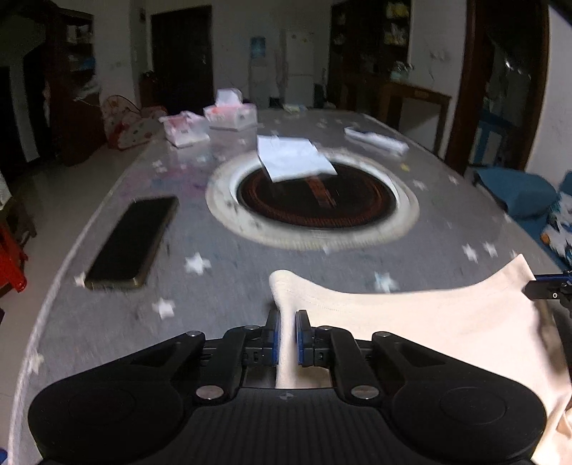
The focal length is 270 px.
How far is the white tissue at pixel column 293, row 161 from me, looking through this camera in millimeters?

449 mm.

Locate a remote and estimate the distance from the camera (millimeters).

column 375, row 141, 555 mm

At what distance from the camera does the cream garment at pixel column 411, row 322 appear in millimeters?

192 mm.

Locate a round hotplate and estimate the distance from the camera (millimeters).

column 315, row 204, 350 mm

